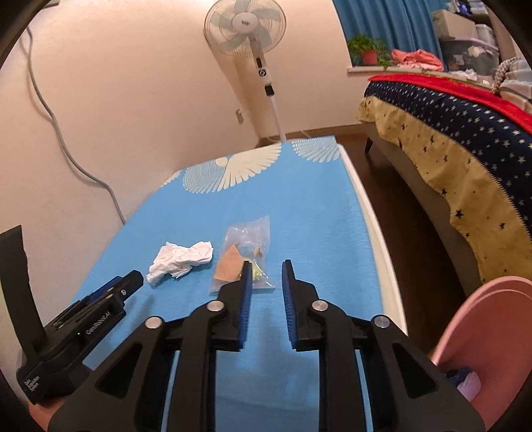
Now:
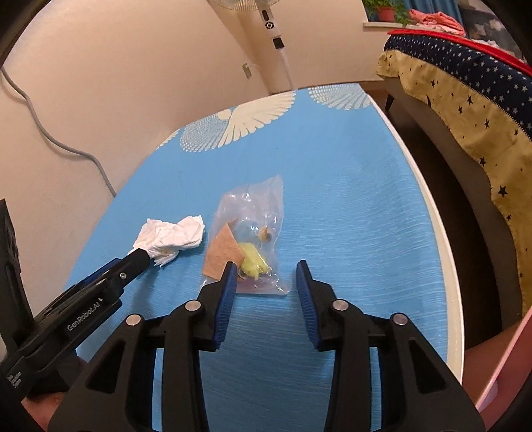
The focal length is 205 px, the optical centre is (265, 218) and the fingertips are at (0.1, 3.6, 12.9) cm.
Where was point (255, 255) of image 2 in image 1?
[254, 263]
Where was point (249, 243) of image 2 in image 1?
[248, 257]
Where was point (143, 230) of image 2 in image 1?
[162, 251]
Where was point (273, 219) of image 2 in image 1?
[263, 243]
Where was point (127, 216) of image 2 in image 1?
[140, 241]
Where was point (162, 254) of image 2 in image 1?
[178, 268]
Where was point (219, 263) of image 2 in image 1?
[229, 271]
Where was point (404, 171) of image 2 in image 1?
[357, 210]
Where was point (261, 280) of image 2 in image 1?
[254, 282]
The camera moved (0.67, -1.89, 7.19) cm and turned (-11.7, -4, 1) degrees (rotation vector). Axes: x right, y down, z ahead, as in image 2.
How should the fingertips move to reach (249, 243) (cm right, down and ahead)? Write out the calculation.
Same point in image 1: (248, 257)
Lens distortion: small
Corrected for the turn = (248, 257) rotated by (11.7, 4, -1) degrees = (263, 215)
Shift in y = 215 - 243 = -28 px
Pixels from centre = 215 - 218 = -3 px
Depth = (focal length * move down - pixels from centre * move ahead) / shift = (205 * (-1.89) - (-3) * 7.19) / (-28) = (-387.45 - (-21.57)) / (-28) = -365.88 / (-28) = 13.1 cm
Right of the camera = (x - centre x) * depth / focal length = (249 - 265) * 13.1 / 205 = -1.0 cm
Down from the camera = (y - centre y) * depth / focal length = (243 - 218) * 13.1 / 205 = 1.6 cm
From the fingertips = (right, down, depth) - fingertips = (-1.0, 1.6, 13.1) - (0.1, 3.6, 12.9) = (-1.1, -2.0, 0.2) cm
Would the fingertips close on that exact spot? no
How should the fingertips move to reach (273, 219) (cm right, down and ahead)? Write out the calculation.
Same point in image 1: (263, 243)
Lens distortion: small
Corrected for the turn = (263, 243) rotated by (11.7, 4, -1) degrees = (277, 201)
Shift in y = 201 - 219 = -18 px
Pixels from centre = 201 - 218 = -17 px
Depth = (focal length * move down - pixels from centre * move ahead) / shift = (205 * (-1.89) - (-17) * 7.19) / (-18) = (-387.45 - (-122.23)) / (-18) = -265.22 / (-18) = 14.7 cm
Right of the camera = (x - centre x) * depth / focal length = (273 - 265) * 14.7 / 205 = 0.6 cm
Down from the camera = (y - centre y) * depth / focal length = (219 - 218) * 14.7 / 205 = 0.1 cm
From the fingertips = (right, down, depth) - fingertips = (0.6, 0.1, 14.7) - (0.1, 3.6, 12.9) = (0.5, -3.5, 1.8) cm
Would the fingertips close on that exact spot? no
